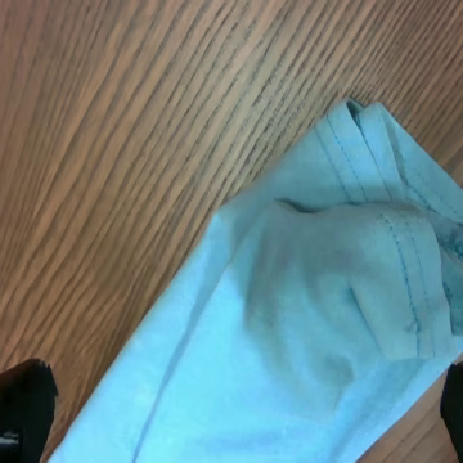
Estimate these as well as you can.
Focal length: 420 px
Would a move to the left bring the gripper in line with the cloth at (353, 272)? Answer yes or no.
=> No.
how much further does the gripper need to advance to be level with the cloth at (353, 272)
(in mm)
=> 67
